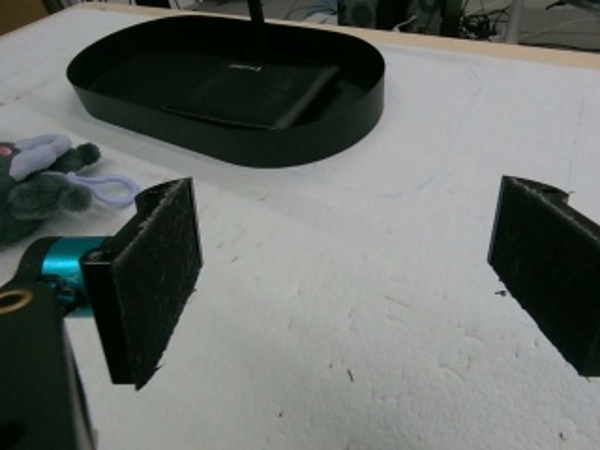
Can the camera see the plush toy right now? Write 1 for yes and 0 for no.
1
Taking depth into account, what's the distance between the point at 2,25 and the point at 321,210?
1992 mm
